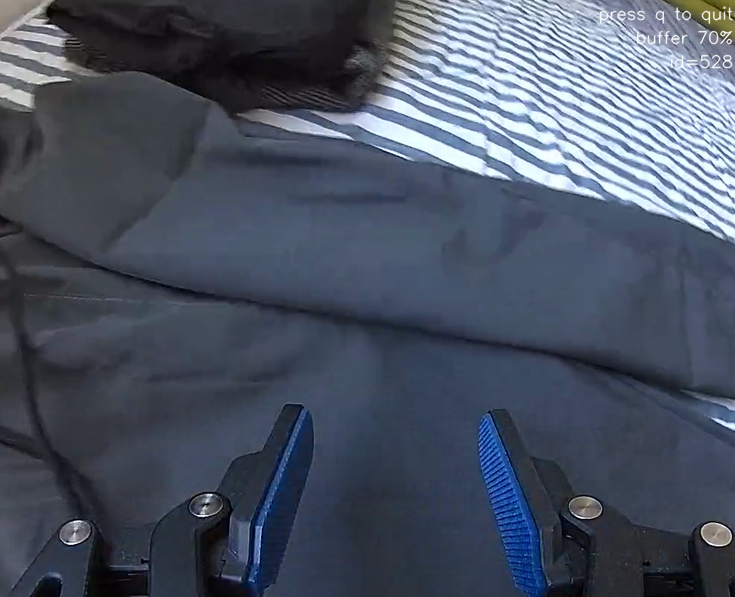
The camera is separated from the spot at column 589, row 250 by 0.235 meters.
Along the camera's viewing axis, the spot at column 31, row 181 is 0.192 meters out.
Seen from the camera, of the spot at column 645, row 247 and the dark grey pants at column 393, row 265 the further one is the spot at column 645, row 247.
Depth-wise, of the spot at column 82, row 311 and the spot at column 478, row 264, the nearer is the spot at column 82, row 311.
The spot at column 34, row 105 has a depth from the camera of 0.216 meters.
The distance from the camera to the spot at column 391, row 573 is 0.137 meters.
